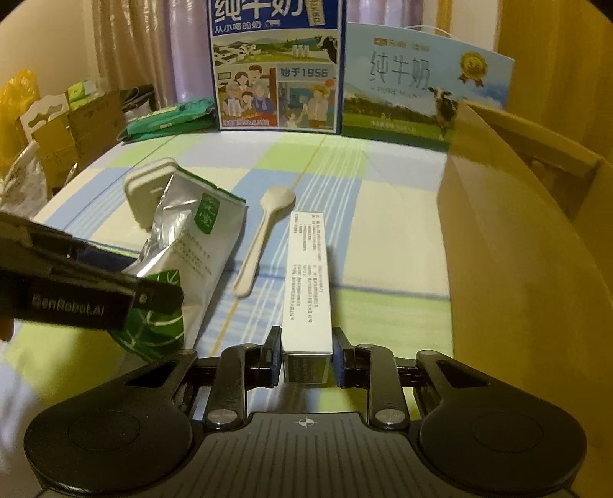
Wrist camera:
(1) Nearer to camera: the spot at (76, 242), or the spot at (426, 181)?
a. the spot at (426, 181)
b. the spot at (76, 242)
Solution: b
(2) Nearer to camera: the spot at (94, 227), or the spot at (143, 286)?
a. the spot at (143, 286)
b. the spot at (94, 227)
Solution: a
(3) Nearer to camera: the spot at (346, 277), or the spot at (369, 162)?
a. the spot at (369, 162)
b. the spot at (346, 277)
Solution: b
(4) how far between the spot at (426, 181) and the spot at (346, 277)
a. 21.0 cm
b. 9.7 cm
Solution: a
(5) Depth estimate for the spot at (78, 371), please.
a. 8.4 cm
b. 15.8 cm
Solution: b
